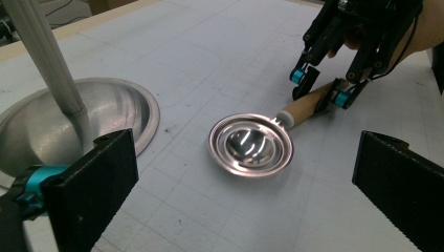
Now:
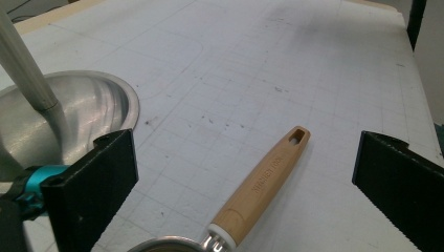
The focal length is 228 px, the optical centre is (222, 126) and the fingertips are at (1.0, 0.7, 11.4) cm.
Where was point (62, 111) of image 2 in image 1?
[87, 116]
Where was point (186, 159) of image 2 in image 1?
[204, 168]
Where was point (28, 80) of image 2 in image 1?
[60, 84]
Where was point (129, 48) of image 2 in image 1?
[150, 58]
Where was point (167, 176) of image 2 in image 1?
[185, 184]
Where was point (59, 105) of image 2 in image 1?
[85, 110]
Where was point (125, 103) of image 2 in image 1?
[145, 110]
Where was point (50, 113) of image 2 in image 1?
[76, 117]
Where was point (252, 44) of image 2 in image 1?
[270, 58]
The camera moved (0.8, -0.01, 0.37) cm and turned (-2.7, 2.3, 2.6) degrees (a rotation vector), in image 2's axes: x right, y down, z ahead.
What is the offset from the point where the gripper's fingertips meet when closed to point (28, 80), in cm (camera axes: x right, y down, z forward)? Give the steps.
In image 1: (60, 84)
Lens distortion: small
Without the rotation = (60, 84) rotated by (2.7, -2.3, -2.6) degrees = (42, 79)
Disparity in x = 42 - 28 = 14 px
Pixels from centre = 42 - 222 = -180 px
Depth = (focal length * move right - pixels from centre * move ahead) / disparity = (228 * 0.8 - (-180) * 0.37) / 14 = (182.4 - (-66.6)) / 14 = 249 / 14 = 17.8 cm
Right of the camera: about -15.3 cm
Down from the camera: about -3.6 cm
From the fingertips = (right, down, depth) - fingertips = (-15.3, -3.6, 17.8) - (1.0, 0.7, 11.4) = (-16.3, -4.3, 6.4) cm
If I closed now, would that point be between the fingertips? no
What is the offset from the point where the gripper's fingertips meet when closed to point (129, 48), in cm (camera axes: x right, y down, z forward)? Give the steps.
In image 1: (150, 58)
Lens distortion: small
Without the rotation = (150, 58) rotated by (2.7, -2.3, -2.6) degrees = (135, 49)
Disparity in x = 135 - 129 = 6 px, too small to triangulate
Depth by eye: about 29.9 cm
Right of the camera = (x - centre x) * depth / focal length = (129 - 222) * 29.9 / 228 = -12.2 cm
Down from the camera = (y - centre y) * depth / focal length = (48 - 126) * 29.9 / 228 = -10.2 cm
From the fingertips = (right, down, depth) - fingertips = (-12.2, -10.2, 29.9) - (1.0, 0.7, 11.4) = (-13.2, -10.9, 18.5) cm
If I closed now, would that point be between the fingertips? no
